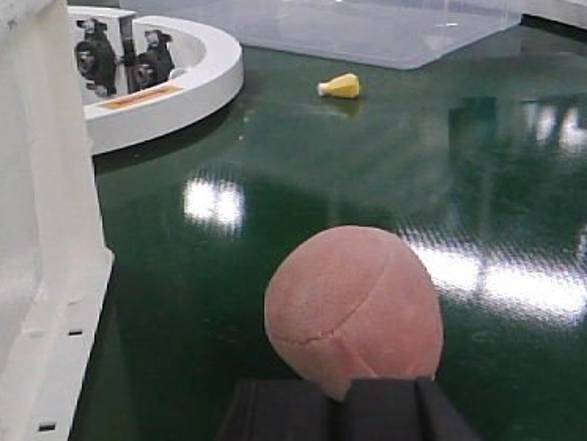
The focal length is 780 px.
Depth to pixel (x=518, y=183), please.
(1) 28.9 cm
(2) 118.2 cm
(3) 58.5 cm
(3) 58.5 cm
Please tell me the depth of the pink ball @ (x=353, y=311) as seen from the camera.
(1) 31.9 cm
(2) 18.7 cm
(1) 31.9 cm
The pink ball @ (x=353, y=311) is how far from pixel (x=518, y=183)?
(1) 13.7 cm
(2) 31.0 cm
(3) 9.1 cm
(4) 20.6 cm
(2) 31.0 cm
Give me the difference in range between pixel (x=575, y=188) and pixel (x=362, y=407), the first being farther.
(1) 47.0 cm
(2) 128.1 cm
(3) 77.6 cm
(1) 47.0 cm
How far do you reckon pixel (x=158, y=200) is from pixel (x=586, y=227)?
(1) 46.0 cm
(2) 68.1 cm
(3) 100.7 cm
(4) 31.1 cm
(4) 31.1 cm
